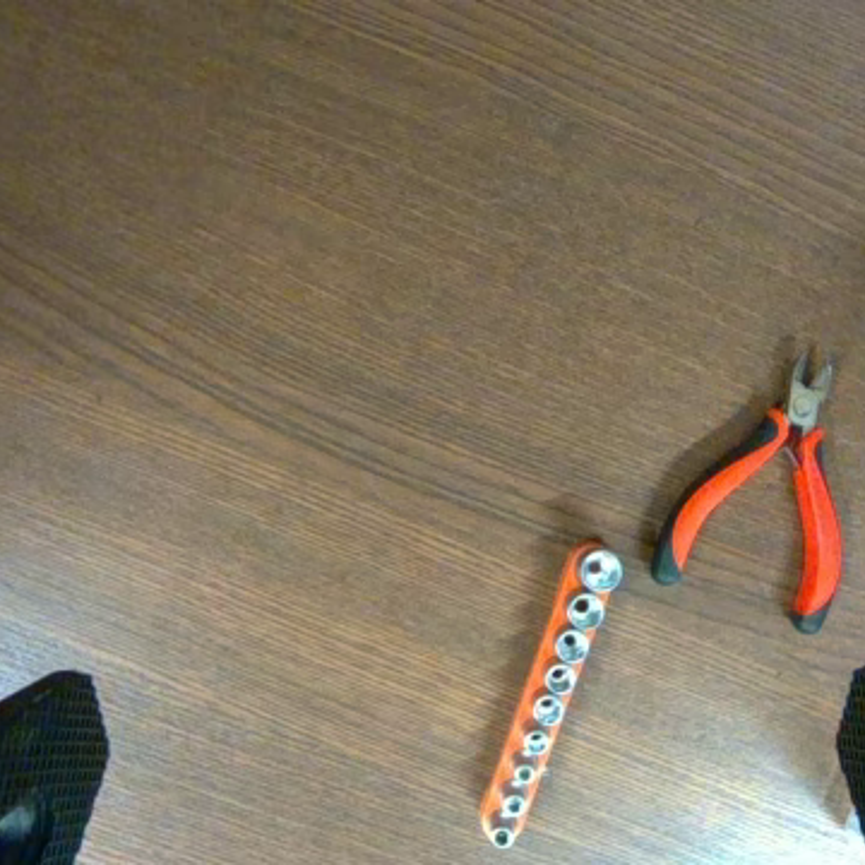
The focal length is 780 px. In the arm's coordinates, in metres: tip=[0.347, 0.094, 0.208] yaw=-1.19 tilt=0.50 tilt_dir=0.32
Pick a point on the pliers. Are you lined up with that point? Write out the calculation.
Pliers: at (789, 433)
Spot straight below the gripper: (455, 542)
Gap right in the image ≈ 0.134 m
Gap up in the image ≈ 0.046 m
Image right, in the arm's axes = (cos(yaw), sin(yaw)) = (cos(-1.19), sin(-1.19)) = (0.372, -0.928)
Image up, in the arm's axes = (-sin(yaw), cos(yaw)) = (0.928, 0.372)
Move = gap right · image right + gap up · image up = 0.134 · (0.372, -0.928) + 0.046 · (0.928, 0.372) = (0.093, -0.107) m
New position = tip + move = (0.347, 0.094) + (0.093, -0.107) = (0.440, -0.013) m
Distance to move = √(0.093² + (-0.107)²) = 0.142 m
Lined up (within 0.02 m)? 0.142 ≥ 0.02, so no
